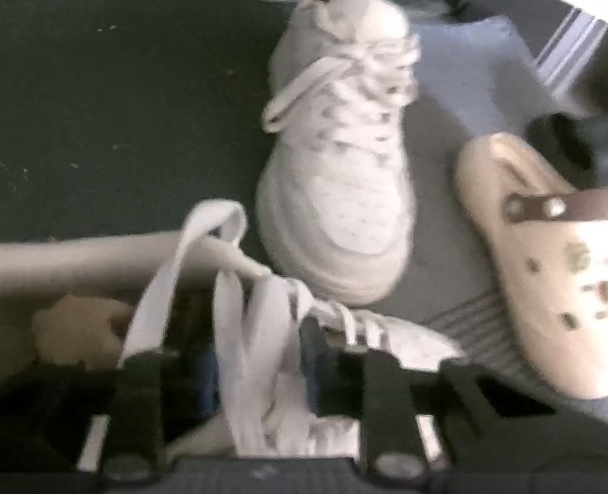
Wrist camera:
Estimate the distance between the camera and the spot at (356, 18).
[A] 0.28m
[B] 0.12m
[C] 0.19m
A
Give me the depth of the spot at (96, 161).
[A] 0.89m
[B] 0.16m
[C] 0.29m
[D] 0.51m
C
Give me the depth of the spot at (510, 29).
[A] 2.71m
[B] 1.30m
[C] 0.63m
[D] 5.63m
C
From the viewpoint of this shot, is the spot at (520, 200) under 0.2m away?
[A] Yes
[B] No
B
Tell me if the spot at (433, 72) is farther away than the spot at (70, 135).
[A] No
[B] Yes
B
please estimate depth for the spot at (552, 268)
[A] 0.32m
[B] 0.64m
A
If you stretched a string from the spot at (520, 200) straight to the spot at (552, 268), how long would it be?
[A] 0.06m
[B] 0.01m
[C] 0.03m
A
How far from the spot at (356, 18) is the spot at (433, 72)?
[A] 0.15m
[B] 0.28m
B
